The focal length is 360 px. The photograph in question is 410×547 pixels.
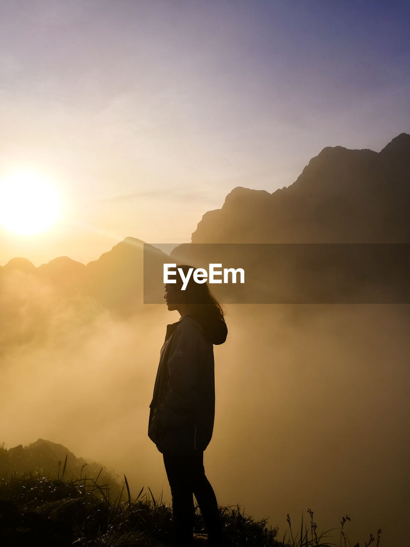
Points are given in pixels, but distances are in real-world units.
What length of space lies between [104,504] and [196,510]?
53.3 inches

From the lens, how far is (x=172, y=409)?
274 centimetres

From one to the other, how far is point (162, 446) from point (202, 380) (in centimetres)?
58

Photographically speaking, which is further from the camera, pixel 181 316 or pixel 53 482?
pixel 53 482

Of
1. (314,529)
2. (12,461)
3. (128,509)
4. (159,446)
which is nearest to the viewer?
(159,446)

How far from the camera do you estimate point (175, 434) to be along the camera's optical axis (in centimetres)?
278

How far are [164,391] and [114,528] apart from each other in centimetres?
170

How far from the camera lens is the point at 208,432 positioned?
2967mm

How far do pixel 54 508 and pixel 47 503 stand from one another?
117 millimetres

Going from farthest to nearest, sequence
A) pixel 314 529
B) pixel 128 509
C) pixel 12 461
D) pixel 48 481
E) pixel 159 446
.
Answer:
1. pixel 12 461
2. pixel 48 481
3. pixel 128 509
4. pixel 314 529
5. pixel 159 446

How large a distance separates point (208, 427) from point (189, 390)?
46cm

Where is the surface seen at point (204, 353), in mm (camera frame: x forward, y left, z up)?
(2959, 5, -653)

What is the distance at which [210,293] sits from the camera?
336 centimetres

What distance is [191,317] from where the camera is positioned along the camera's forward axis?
3.04m

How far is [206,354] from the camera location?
298cm

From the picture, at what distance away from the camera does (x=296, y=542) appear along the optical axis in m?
3.88

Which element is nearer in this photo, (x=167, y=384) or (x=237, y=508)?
(x=167, y=384)

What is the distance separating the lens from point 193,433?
2.81 m

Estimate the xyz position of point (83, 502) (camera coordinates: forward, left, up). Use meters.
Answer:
(4.04, 1.37, -2.57)

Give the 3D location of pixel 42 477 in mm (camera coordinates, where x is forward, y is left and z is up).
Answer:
(4953, 2223, -2804)

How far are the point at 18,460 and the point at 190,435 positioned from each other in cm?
2495

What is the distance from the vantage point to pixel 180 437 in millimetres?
2768

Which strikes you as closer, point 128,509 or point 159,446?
point 159,446
